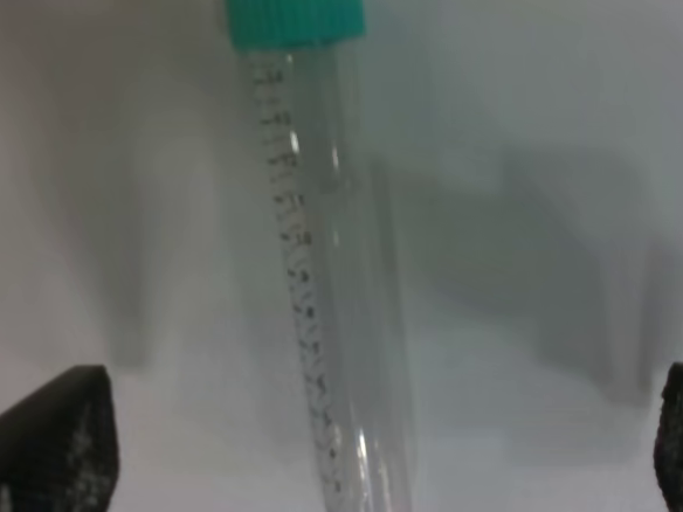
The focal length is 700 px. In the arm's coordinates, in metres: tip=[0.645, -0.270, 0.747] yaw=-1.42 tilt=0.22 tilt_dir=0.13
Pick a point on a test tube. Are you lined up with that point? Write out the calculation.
Test tube: pixel (322, 244)
Going straight down, the gripper lands at: (383, 373)
Offset right in the image: about -0.011 m
Offset up in the image: about 0.026 m
Image right, in the arm's axes = (cos(yaw), sin(yaw)) = (cos(-1.42), sin(-1.42)) = (0.150, -0.989)
Image up, in the arm's axes = (-sin(yaw), cos(yaw)) = (0.989, 0.150)
Move = offset right * image right + offset up * image up = -0.011 * (0.150, -0.989) + 0.026 * (0.989, 0.150) = (0.024, 0.015) m
New position = tip + move = (0.645, -0.270) + (0.024, 0.015) = (0.669, -0.255) m
Distance to move = sqrt(0.024^2 + 0.015^2) = 0.028 m
Lined up (within 0.02 m)? 0.028 >= 0.02, so no
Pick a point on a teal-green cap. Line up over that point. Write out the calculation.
Teal-green cap: pixel (295, 4)
Going straight down, the gripper lands at: (383, 373)
Offset right in the image: about -0.015 m
Offset up in the image: about 0.069 m
Image right, in the arm's axes = (cos(yaw), sin(yaw)) = (cos(-1.42), sin(-1.42)) = (0.150, -0.989)
Image up, in the arm's axes = (-sin(yaw), cos(yaw)) = (0.989, 0.150)
Move = offset right * image right + offset up * image up = -0.015 * (0.150, -0.989) + 0.069 * (0.989, 0.150) = (0.066, 0.025) m
New position = tip + move = (0.645, -0.270) + (0.066, 0.025) = (0.711, -0.245) m
Distance to move = sqrt(0.066^2 + 0.025^2) = 0.071 m
Lined up to begin with (within 0.02 m)? 0.071 >= 0.02, so no
